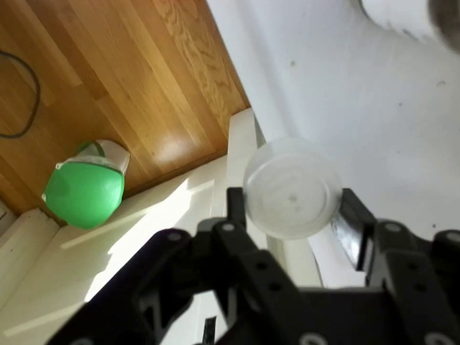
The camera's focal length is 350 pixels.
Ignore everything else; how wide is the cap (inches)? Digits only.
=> 1.7
